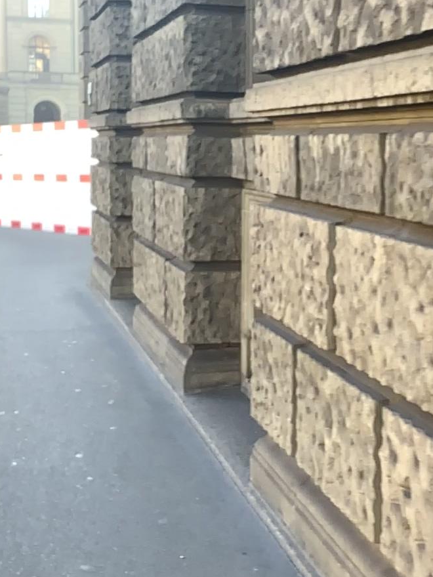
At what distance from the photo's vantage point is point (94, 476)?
4.96 metres

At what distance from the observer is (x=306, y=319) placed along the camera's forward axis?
3826 millimetres

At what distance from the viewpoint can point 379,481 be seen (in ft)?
10.4

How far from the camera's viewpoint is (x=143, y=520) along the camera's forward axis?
14.4 feet

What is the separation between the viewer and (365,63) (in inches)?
123

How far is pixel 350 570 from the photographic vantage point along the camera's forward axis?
138 inches

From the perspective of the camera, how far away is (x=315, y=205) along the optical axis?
3.71 meters

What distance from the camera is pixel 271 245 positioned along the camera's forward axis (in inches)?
170
